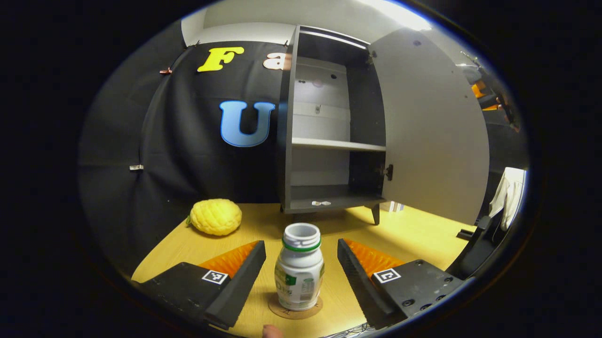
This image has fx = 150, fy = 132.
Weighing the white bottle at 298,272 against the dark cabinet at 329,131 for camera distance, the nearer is the white bottle.
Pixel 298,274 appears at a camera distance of 4.8 inches.
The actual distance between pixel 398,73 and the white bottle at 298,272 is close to 26.0 inches.
